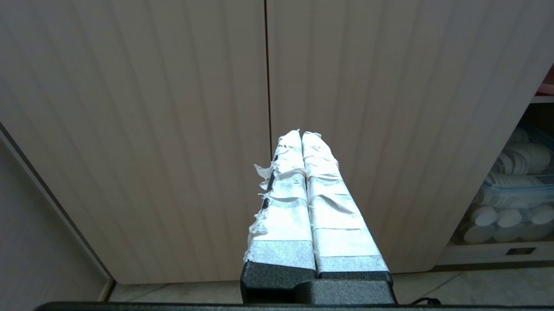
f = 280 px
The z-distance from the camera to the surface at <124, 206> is 53.1 cm.
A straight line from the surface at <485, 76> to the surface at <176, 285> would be 78.5 cm long.
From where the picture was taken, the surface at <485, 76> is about 41.4 cm away.
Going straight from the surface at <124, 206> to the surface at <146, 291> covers 31.9 cm.
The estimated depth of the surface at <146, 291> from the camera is 72.4 cm.
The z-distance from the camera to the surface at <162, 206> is 53.5 cm.
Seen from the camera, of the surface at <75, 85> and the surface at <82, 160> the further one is the surface at <82, 160>.
